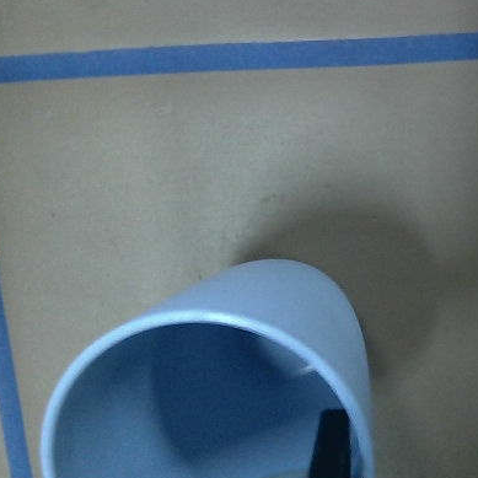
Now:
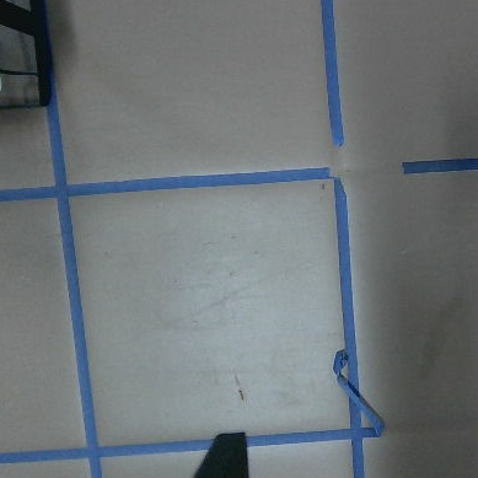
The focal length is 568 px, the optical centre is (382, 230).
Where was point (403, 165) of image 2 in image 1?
out of view
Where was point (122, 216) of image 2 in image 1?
[83, 133]
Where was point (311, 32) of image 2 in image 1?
out of view
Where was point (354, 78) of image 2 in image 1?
out of view
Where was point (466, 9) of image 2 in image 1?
out of view
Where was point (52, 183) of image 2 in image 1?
out of view
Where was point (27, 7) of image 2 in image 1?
out of view
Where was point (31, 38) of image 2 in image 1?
out of view
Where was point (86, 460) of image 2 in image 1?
out of view
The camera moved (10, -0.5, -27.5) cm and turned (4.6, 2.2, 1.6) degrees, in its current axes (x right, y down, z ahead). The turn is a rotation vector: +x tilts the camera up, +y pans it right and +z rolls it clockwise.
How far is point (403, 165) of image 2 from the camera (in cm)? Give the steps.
Same point in image 1: out of view, so can't triangulate
Depth by eye ≈ 49.8 cm
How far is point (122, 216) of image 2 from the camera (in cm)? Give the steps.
Same point in image 1: (83, 133)
Lens distortion: small
Without the rotation = (83, 133) rotated by (-4.6, -2.2, -1.6) degrees = (56, 187)
Shift in x = 56 − 122 = -66 px
Pixels from centre = 56 − 382 = -326 px
Depth = (focal length × move right − pixels from centre × move ahead) ÷ shift = (568 × 10 − (-326) × (-27.5)) ÷ (-66) = (5680 − 8965) ÷ (-66) = -3285 ÷ (-66) = 49.8 cm
